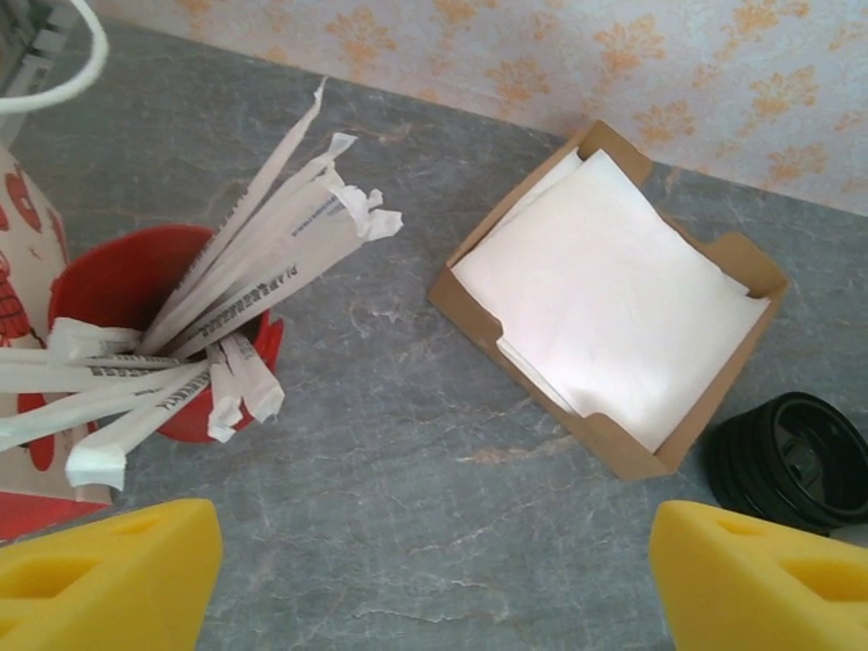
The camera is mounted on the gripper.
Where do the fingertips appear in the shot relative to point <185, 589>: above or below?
above
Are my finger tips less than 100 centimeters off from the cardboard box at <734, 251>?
yes
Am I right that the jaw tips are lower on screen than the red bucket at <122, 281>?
yes
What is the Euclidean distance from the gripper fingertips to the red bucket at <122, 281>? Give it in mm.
259 millimeters
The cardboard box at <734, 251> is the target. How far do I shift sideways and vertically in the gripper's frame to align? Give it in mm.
right 251 millimeters, then down 65 millimeters
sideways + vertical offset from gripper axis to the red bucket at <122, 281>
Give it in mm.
left 168 millimeters, then down 30 millimeters
